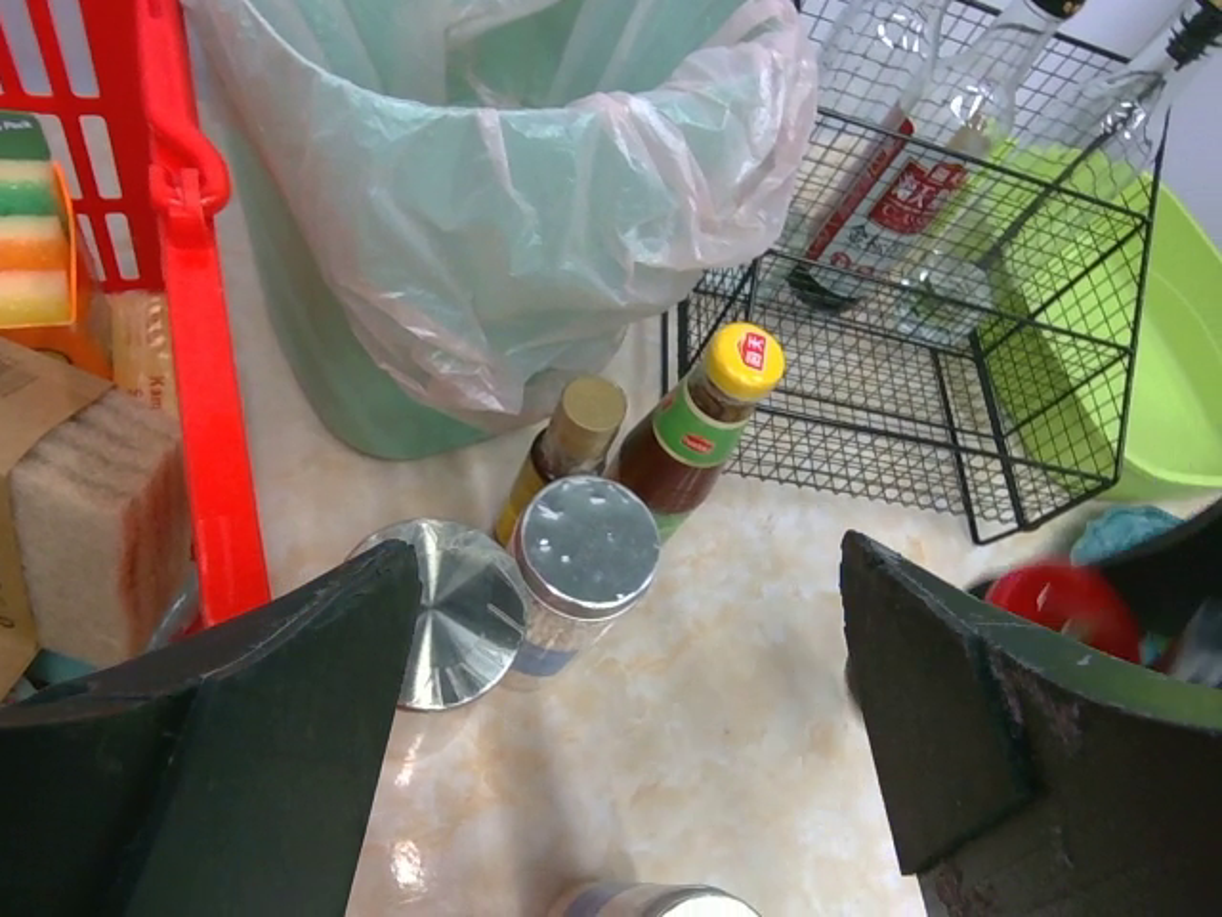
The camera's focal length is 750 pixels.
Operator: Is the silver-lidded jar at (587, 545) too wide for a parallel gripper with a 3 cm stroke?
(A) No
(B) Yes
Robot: B
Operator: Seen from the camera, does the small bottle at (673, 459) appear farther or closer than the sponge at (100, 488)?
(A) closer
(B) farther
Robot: B
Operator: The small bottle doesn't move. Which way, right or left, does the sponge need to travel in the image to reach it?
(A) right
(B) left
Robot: A
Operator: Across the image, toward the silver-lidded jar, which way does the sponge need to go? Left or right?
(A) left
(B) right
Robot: B
